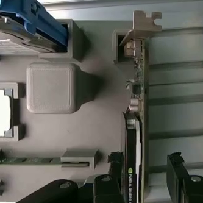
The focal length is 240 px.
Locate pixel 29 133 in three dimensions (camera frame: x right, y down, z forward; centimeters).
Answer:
(-8.1, 3.6, 28.7)

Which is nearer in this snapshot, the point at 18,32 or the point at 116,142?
the point at 18,32

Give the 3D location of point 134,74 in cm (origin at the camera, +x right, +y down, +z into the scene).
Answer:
(3.8, -3.1, 27.0)

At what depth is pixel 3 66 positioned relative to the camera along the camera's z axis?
0.28 meters

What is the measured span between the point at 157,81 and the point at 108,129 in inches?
3.14

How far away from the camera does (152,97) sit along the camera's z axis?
27.7 centimetres

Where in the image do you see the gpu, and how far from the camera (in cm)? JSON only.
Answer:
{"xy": [137, 91], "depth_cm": 20.2}

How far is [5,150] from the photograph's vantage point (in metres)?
0.29

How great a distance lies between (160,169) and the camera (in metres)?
0.28

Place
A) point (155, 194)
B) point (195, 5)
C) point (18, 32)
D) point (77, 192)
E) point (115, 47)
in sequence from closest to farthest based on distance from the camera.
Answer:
1. point (77, 192)
2. point (18, 32)
3. point (115, 47)
4. point (195, 5)
5. point (155, 194)

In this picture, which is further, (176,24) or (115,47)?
(176,24)

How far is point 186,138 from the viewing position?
0.900 feet

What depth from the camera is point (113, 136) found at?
0.28 m

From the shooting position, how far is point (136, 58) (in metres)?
0.22

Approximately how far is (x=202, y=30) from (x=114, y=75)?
0.12 m

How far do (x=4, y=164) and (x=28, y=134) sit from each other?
0.131ft

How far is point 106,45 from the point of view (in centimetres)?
27.2

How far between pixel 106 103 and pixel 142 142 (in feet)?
0.27
